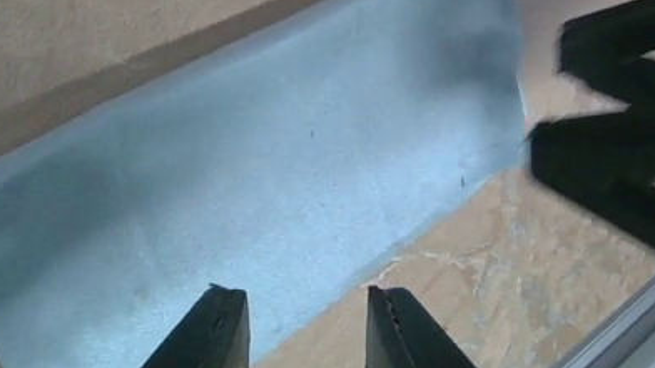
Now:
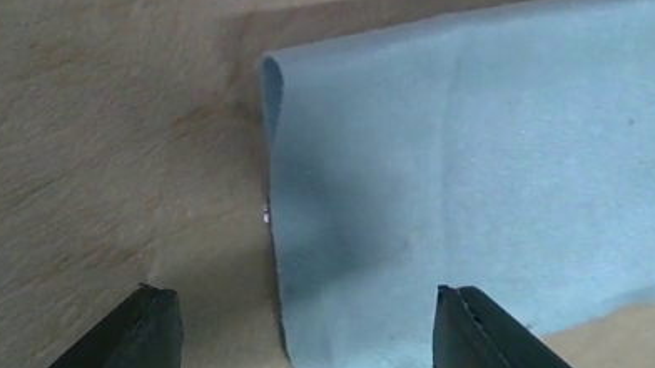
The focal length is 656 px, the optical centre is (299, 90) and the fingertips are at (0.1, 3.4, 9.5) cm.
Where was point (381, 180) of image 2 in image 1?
[85, 261]
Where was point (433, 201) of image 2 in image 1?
[146, 263]
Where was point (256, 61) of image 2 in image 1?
out of view
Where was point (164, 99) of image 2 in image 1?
out of view
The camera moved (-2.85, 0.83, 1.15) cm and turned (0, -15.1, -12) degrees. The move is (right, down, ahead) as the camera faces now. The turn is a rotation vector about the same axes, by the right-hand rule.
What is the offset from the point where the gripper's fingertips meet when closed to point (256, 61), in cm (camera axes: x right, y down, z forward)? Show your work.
In image 1: out of view, so can't triangulate
Estimated depth ≈ 9.6 cm
Right of the camera = (x - centre x) * depth / focal length = (256 - 299) * 9.6 / 656 = -0.6 cm
Down from the camera = (y - centre y) * depth / focal length = (61 - 90) * 9.6 / 656 = -0.4 cm
Offset = (right, down, depth) - fingertips = (-0.6, -0.4, 9.6) - (0.1, 3.4, 9.5) = (-0.7, -3.8, 0.1) cm
Between the fingers? no
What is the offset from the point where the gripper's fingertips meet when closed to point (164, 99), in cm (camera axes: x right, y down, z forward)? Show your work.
In image 1: out of view, so can't triangulate
Estimated depth ≈ 9.3 cm
Right of the camera = (x - centre x) * depth / focal length = (164 - 299) * 9.3 / 656 = -1.9 cm
Down from the camera = (y - centre y) * depth / focal length = (99 - 90) * 9.3 / 656 = 0.1 cm
Offset = (right, down, depth) - fingertips = (-1.9, 0.1, 9.3) - (0.1, 3.4, 9.5) = (-2.0, -3.3, -0.2) cm
Between the fingers? no
